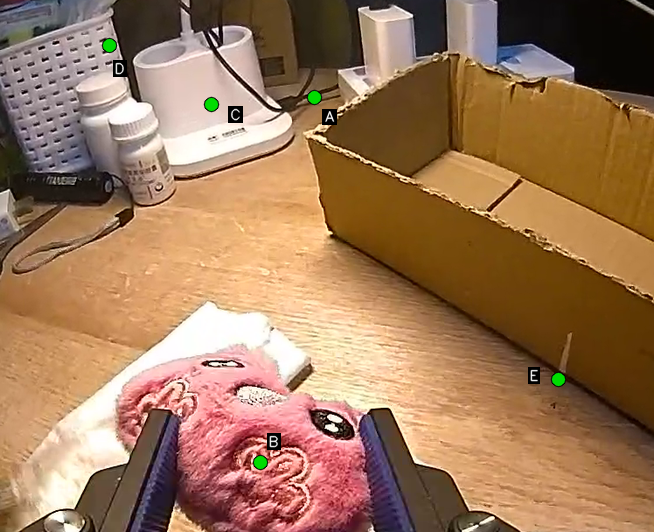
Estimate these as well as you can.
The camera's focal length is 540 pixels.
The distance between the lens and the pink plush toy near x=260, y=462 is 10.3 cm.
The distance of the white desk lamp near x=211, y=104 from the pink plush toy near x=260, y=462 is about 32.0 cm.
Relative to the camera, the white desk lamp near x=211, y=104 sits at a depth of 37.3 cm.
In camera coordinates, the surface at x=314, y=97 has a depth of 43.7 cm.
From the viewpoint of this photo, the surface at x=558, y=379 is 20.8 cm away.
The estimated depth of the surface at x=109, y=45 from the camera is 33.3 cm.
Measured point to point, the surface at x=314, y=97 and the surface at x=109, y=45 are 17.5 cm apart.
